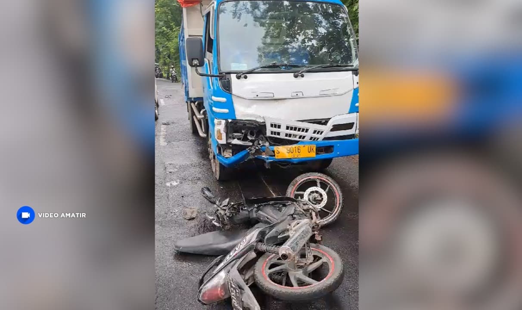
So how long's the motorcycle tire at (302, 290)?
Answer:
Looks like 0.62m.
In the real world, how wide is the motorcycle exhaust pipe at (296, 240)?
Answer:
0.11m
